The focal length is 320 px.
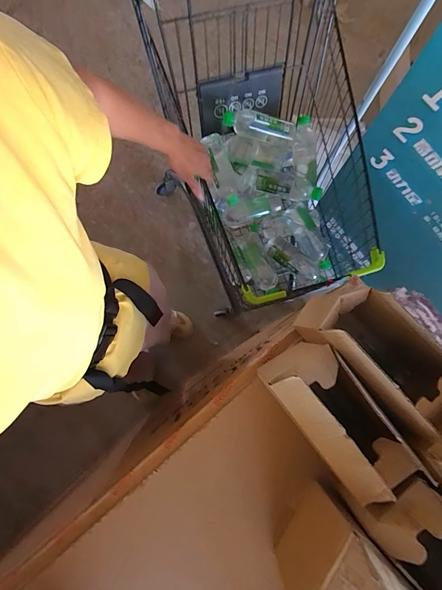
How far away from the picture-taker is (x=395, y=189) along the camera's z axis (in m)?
0.753

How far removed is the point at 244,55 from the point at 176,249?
2.410 ft

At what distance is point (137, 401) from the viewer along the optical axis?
1.185m

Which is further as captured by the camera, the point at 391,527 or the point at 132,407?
the point at 132,407

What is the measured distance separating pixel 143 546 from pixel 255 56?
1.081 meters

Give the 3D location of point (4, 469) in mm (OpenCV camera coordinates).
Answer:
(-705, 567, 1054)

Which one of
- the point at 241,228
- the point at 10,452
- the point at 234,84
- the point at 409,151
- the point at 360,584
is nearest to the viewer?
the point at 360,584

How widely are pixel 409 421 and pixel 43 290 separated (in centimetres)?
41.5

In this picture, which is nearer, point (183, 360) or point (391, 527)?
point (391, 527)

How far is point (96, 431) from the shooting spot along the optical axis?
114.5 centimetres

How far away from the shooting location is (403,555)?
14.77 inches

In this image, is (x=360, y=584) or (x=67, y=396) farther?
(x=67, y=396)

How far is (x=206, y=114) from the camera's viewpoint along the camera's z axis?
2.804 feet

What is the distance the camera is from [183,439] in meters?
0.543

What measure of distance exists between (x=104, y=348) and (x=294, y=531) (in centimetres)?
40.8

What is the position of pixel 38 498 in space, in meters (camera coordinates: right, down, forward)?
(-0.594, 0.660, 1.053)

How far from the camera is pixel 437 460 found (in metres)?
0.376

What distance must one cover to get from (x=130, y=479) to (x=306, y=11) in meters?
1.032

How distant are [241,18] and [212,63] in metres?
0.102

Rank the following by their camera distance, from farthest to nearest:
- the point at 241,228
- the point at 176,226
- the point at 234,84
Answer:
1. the point at 176,226
2. the point at 241,228
3. the point at 234,84

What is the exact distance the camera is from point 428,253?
0.774 meters

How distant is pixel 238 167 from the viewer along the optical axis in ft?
2.878

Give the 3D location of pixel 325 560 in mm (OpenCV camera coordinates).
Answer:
(148, 375, 458)
